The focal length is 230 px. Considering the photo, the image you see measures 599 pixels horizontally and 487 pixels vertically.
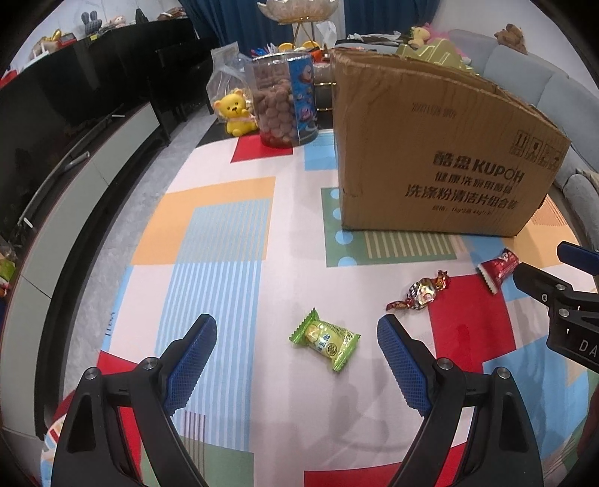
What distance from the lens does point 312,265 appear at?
20.6cm

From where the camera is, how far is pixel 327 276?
19.8 cm

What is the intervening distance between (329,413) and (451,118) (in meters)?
0.220

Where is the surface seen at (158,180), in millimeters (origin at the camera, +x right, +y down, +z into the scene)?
(-789, -423, 1099)

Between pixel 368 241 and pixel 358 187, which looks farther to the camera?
pixel 368 241

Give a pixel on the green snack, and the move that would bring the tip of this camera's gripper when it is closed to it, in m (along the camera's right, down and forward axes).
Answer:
[324,338], offset (0.020, 0.025, 0.025)

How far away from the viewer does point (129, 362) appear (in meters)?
0.165

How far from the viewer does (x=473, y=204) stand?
163mm

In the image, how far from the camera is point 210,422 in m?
0.136

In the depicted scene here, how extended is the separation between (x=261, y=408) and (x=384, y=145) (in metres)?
0.206

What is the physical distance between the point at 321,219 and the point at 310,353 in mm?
133

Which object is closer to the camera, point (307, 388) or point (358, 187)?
point (307, 388)

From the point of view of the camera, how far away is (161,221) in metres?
0.268

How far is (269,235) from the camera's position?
0.758ft

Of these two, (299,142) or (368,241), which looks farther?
(299,142)

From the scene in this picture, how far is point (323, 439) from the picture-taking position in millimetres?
124

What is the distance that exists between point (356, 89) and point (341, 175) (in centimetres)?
7.9

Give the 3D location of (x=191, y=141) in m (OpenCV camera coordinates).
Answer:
(-0.728, -0.785, 1.333)
